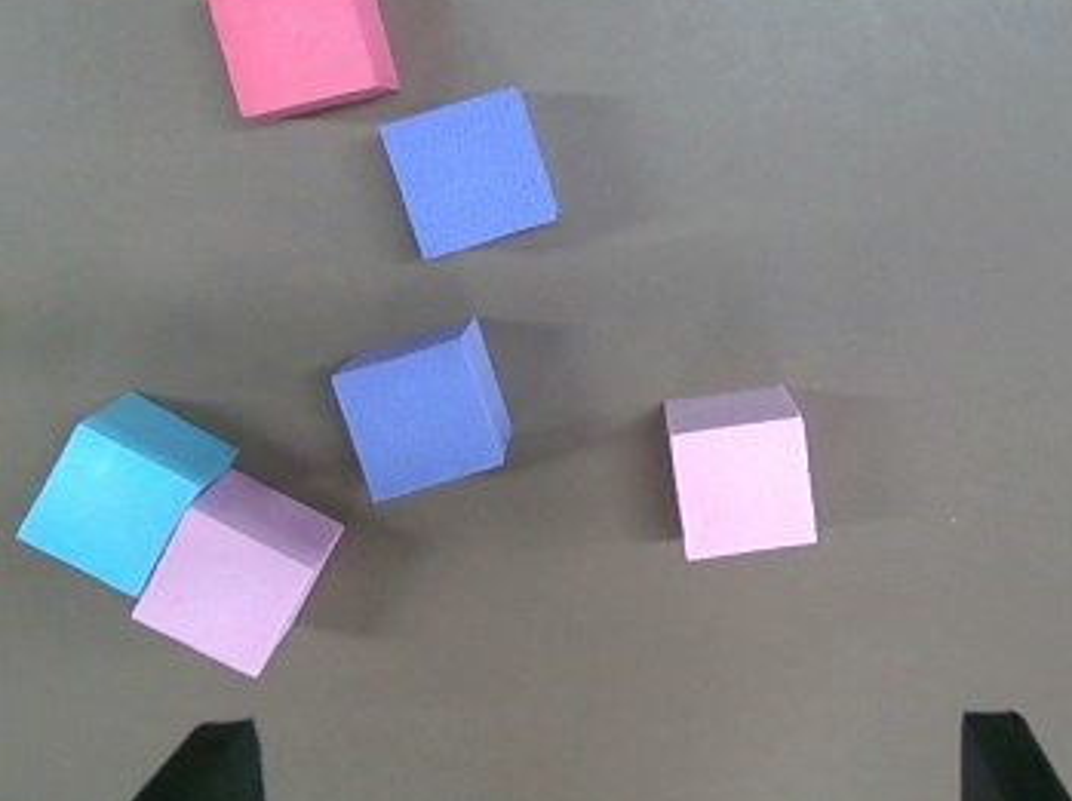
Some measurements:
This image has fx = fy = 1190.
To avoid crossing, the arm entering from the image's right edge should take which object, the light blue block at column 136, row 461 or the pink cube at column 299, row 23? the pink cube
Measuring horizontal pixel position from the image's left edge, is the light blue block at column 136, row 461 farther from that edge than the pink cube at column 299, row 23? no
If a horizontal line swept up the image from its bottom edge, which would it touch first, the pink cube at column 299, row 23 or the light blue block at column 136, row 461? the light blue block
